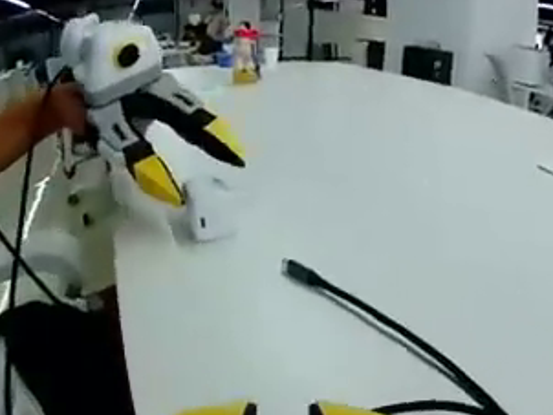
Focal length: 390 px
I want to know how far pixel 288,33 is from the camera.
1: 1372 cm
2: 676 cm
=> 2
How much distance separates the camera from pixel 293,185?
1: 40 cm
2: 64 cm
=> 1
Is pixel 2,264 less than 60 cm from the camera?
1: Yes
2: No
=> 1
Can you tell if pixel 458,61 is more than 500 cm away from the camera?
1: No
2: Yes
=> 1
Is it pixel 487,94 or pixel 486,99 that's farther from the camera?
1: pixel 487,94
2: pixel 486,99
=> 1
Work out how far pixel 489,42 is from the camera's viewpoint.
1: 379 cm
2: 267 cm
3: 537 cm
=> 2
